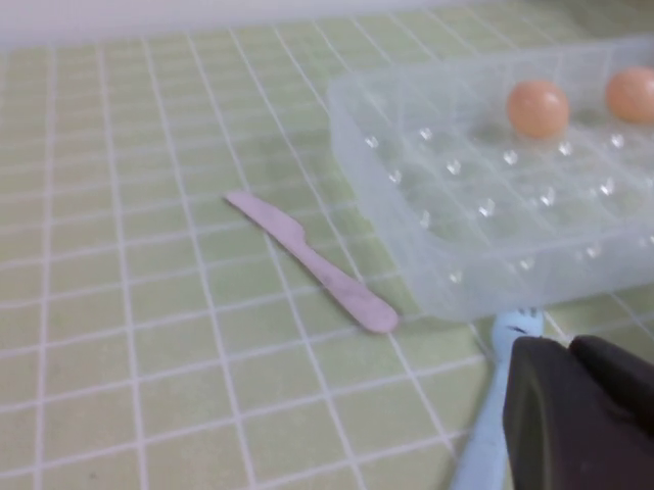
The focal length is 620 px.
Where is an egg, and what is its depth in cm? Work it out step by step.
Position in the image: (536, 104)
Endpoints: (507, 109), (568, 109)
Span in pixels = 568 - 507 = 61 px
Physical span ≈ 4.8 cm
Distance from the camera = focal length · physical span / span in pixels = 620 · 4.8 / 61 = 48.8 cm
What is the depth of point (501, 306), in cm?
35.7
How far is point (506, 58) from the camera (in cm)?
52.1
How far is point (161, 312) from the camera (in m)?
0.377
